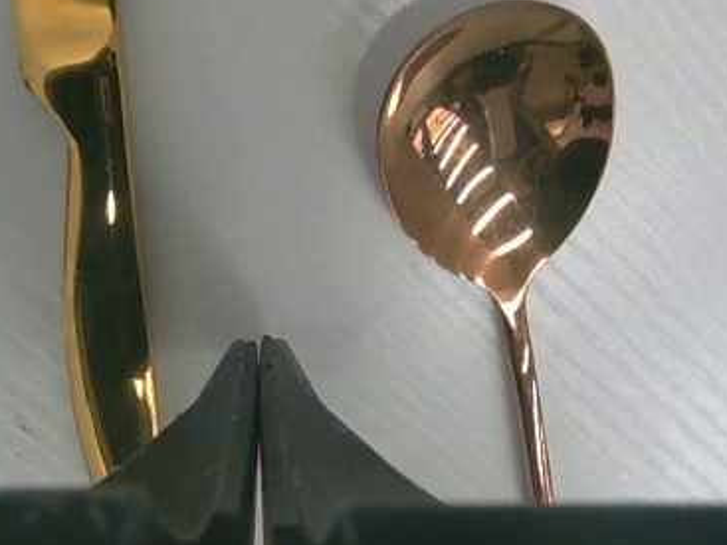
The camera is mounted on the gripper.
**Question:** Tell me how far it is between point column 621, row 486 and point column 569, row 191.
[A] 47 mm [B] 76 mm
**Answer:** [B]

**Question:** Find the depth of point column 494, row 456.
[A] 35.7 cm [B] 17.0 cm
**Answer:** [B]

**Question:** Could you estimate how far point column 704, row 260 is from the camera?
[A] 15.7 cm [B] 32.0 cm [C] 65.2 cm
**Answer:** [A]

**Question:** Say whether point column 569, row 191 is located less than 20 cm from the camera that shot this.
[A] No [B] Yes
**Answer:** [B]

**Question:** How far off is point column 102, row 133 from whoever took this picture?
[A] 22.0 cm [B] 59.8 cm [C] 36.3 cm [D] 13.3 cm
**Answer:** [D]

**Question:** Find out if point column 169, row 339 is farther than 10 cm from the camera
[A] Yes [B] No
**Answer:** [A]

